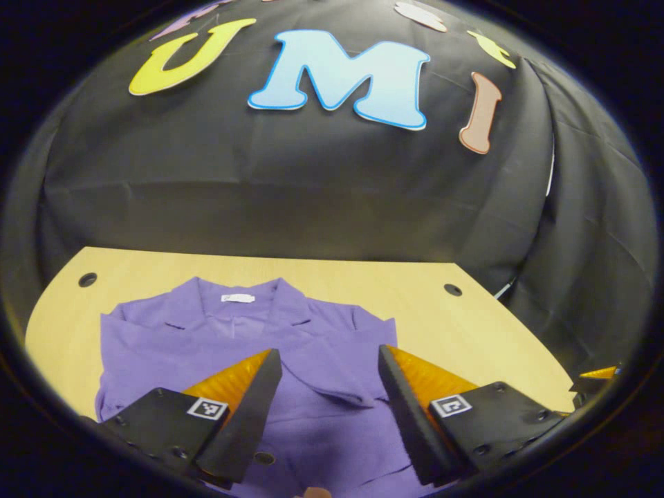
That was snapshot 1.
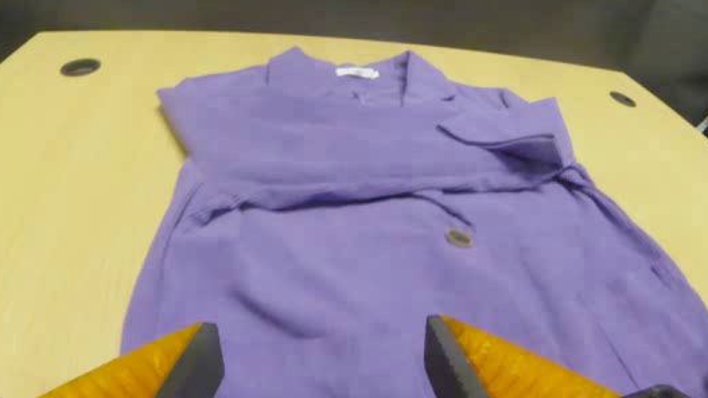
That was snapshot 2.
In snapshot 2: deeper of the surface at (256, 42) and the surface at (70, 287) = surface at (256, 42)
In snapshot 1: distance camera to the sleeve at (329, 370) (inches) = 9
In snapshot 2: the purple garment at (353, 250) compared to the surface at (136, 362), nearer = surface at (136, 362)
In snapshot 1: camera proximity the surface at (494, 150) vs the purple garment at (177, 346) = purple garment at (177, 346)
